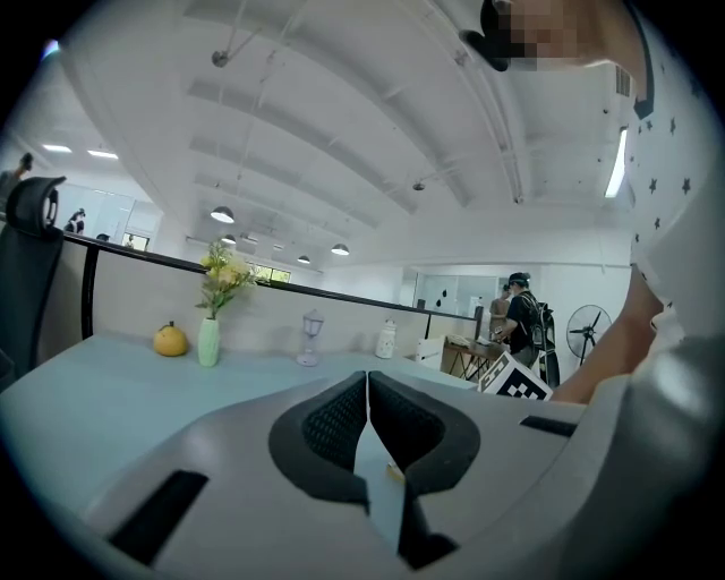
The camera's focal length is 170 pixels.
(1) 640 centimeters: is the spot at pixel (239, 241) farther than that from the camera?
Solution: no
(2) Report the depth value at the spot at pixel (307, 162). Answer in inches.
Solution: 116.4 inches, roughly.
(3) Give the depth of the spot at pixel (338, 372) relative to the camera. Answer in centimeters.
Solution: That's 52.9 centimeters.
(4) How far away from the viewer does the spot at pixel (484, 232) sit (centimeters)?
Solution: I'd say 318.9 centimeters.
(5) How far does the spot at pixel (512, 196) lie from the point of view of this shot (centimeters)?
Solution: That's 245.6 centimeters.
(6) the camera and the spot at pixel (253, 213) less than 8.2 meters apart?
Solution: yes
